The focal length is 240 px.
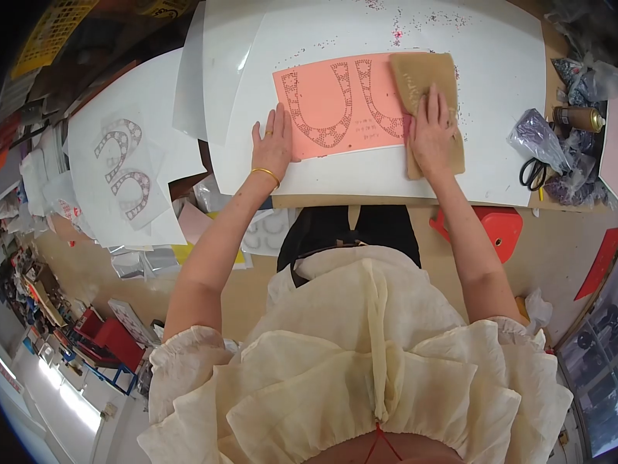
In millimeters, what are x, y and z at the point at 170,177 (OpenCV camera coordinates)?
(-407, -160, 595)

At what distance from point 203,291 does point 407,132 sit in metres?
0.475

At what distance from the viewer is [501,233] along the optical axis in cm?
81.2

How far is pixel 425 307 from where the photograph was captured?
0.210 meters

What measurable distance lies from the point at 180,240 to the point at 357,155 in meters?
0.597

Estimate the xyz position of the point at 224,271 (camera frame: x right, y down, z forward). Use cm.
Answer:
(-13.3, 6.1, 35.0)

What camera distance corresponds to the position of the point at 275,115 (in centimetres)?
45.5

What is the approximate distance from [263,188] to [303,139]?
0.165m

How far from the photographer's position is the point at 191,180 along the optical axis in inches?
29.16

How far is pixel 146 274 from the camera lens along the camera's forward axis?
5.925 ft

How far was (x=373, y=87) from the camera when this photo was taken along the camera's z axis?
0.409m

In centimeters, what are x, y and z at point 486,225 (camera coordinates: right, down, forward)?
(77.6, -3.2, 82.4)

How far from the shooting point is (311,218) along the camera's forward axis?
531 millimetres

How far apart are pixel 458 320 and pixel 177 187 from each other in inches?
33.05

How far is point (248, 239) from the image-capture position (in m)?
1.386

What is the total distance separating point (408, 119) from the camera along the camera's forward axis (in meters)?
0.418

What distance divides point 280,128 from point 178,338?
40.9 centimetres
